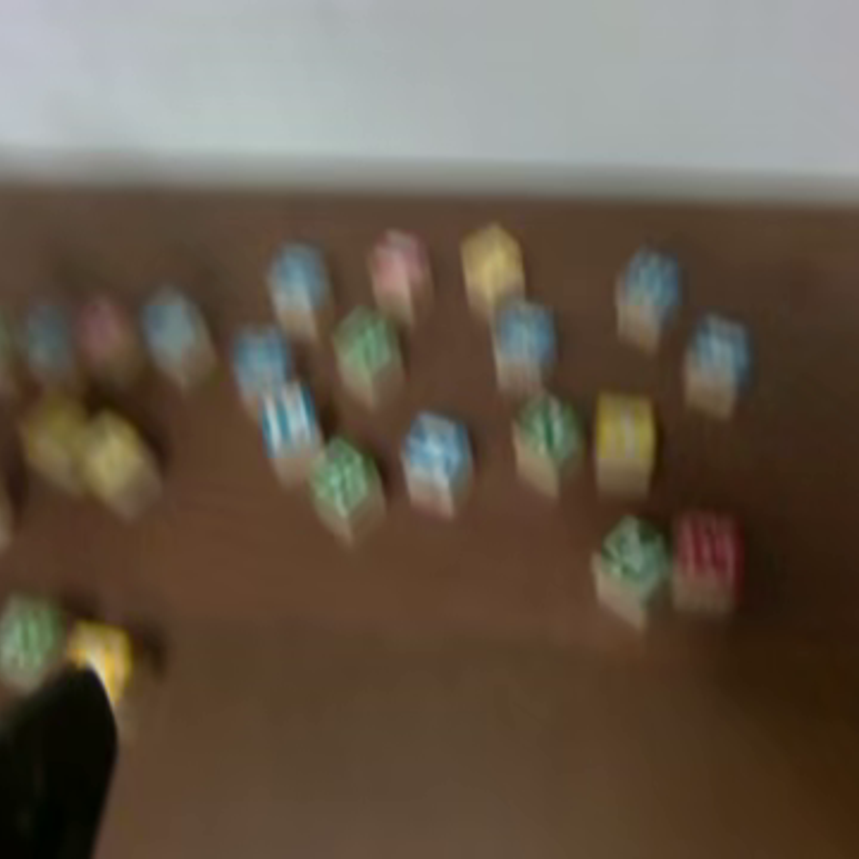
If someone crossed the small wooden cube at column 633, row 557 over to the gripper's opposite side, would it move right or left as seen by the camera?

Left.

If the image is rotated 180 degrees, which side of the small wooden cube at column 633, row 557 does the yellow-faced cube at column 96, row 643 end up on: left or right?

Right.

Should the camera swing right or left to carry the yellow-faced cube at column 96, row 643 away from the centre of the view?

Right.

